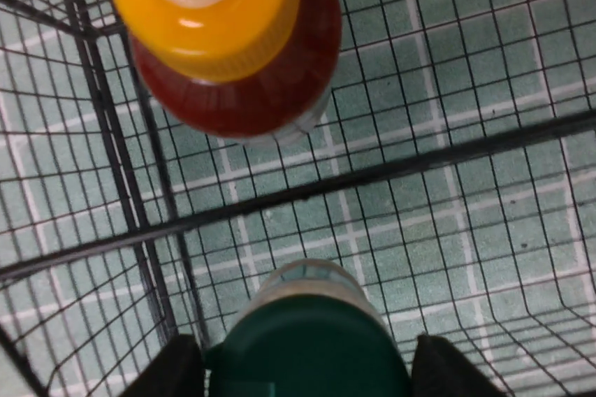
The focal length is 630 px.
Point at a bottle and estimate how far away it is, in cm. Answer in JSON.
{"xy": [233, 26], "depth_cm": 11.5}
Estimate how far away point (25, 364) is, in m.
0.164
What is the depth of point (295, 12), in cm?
12.7
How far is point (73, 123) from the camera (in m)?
0.291
